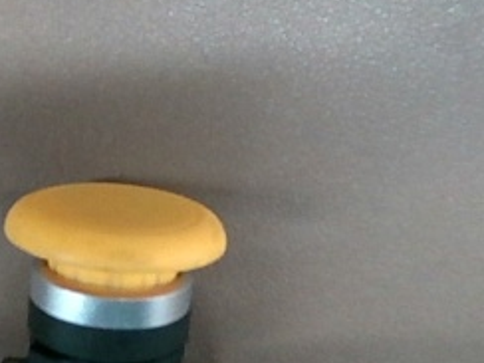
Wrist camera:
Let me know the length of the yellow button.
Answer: 3.9 cm or so.
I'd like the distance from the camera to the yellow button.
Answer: About 13.3 cm.
